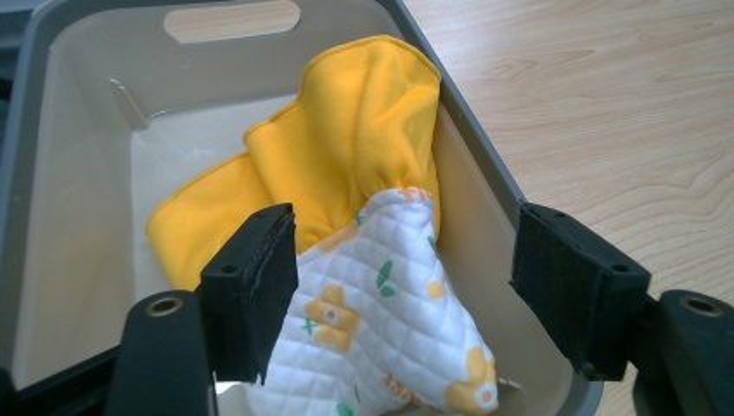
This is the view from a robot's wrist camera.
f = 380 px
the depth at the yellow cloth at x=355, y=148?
about 16.1 centimetres
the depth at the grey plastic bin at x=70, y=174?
about 17.5 centimetres
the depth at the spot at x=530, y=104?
about 31.9 centimetres
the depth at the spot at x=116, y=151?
about 23.4 centimetres
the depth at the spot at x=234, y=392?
about 18.5 centimetres
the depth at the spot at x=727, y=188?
about 29.3 centimetres
